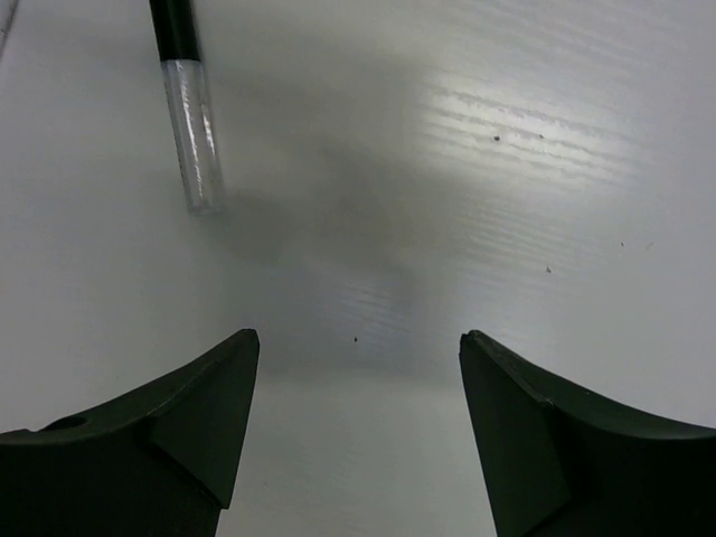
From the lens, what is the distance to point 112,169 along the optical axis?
0.179 meters

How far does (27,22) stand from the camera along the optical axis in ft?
0.533

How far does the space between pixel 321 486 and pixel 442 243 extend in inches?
5.70

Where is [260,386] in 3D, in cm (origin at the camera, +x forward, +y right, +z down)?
(21.2, -5.1, 5.4)

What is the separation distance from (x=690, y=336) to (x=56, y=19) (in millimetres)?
286

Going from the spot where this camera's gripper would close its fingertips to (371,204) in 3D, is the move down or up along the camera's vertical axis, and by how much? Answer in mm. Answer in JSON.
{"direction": "up", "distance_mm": 50}

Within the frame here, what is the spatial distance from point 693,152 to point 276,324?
18.2cm

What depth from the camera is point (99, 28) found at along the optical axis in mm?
162

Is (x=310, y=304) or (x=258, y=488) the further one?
(x=258, y=488)

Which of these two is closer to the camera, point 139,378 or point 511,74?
point 511,74

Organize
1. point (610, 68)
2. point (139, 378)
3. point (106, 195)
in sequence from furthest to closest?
point (139, 378)
point (106, 195)
point (610, 68)

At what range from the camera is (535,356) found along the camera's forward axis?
19.8 centimetres

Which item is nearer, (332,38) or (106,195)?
(332,38)

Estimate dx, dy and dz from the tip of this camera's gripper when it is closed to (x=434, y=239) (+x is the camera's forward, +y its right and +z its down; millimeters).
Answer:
(34, 31, -36)

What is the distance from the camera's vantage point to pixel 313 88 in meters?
0.165

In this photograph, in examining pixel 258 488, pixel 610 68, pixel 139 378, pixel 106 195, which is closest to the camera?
pixel 610 68

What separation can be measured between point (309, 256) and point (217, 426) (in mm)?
93

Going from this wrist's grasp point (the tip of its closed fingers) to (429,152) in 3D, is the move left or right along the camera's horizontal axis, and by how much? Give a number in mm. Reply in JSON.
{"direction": "right", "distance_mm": 27}

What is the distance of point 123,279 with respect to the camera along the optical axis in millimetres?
196

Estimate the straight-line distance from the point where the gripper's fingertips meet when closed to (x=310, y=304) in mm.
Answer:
52

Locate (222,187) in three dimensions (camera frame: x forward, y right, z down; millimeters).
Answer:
(178, -58, -35)

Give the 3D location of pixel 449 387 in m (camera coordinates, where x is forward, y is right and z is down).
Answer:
(0.206, 0.039, 0.053)

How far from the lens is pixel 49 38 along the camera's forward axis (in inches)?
6.45

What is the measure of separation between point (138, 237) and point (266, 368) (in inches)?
3.21

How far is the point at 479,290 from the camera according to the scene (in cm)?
18.9

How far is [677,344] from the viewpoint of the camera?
193 millimetres

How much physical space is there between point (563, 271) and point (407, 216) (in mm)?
70
